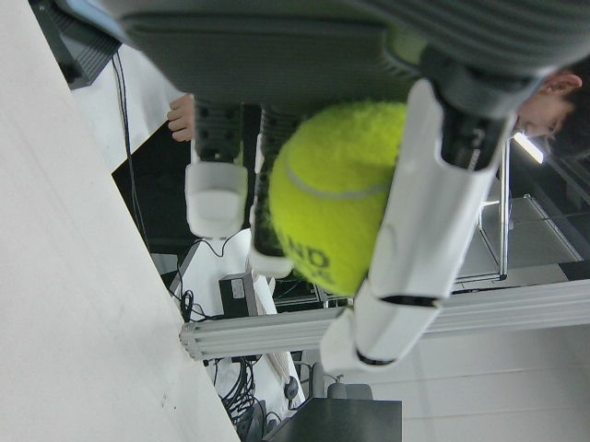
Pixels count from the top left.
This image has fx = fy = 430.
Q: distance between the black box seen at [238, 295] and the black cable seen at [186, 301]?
23.6 cm.
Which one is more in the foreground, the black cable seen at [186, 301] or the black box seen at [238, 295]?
The black cable.
